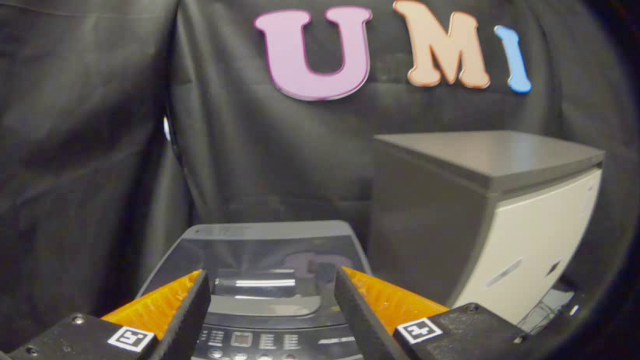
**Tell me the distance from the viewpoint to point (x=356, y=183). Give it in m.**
0.489 m

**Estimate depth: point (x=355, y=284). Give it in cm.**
13.0 cm

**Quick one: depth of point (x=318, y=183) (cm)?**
49.6 cm

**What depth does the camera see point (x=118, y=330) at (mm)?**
53 mm

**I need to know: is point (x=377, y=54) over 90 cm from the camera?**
No

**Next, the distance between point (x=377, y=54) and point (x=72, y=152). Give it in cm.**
58.1 cm

